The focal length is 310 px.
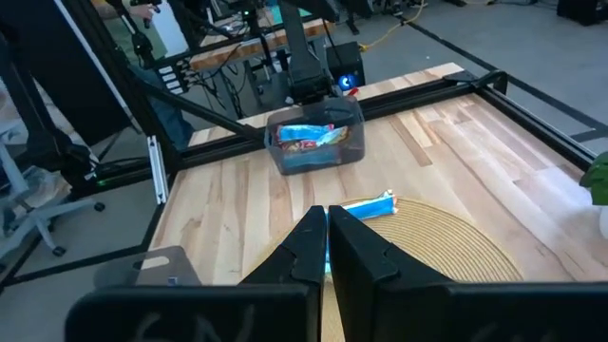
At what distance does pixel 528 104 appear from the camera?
2005 mm

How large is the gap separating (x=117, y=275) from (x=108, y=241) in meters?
1.783

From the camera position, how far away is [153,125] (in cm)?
67.4

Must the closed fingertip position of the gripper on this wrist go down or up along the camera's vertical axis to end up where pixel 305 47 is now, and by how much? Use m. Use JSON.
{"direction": "up", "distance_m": 0.268}

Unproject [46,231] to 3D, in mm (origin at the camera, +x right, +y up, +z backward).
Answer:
(-1681, -415, -2012)

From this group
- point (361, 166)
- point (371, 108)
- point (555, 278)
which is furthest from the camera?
point (371, 108)

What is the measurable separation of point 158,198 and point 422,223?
53.0 cm

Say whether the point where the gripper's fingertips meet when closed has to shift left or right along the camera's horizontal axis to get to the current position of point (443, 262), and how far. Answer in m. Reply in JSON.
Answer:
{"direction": "right", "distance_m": 0.172}

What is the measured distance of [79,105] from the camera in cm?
290.0

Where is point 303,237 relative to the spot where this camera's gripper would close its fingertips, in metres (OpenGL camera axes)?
(-0.010, 0.001, 0.030)

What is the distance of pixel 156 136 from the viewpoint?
2.257ft

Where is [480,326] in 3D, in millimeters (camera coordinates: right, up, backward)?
(21, -19, -37)

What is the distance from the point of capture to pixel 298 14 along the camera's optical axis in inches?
24.46

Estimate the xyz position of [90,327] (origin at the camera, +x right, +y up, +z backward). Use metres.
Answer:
(-0.025, -0.019, -0.036)

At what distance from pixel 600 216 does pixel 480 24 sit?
369.6 cm

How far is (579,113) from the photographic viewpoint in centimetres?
180.8

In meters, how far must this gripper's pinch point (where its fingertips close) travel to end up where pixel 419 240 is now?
0.369

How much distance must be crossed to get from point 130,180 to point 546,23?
12.318 feet

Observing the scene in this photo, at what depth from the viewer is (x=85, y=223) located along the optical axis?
2150 millimetres

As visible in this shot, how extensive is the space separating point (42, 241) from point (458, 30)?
4.152 metres

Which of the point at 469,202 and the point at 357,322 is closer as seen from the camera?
the point at 357,322

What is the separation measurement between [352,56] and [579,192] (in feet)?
5.938

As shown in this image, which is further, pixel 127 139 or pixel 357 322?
pixel 127 139

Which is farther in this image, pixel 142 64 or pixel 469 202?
pixel 142 64

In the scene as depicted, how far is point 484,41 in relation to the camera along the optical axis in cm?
292.1

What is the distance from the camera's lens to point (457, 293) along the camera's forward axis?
35 mm

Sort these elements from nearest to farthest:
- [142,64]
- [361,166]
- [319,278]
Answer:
[319,278] < [361,166] < [142,64]
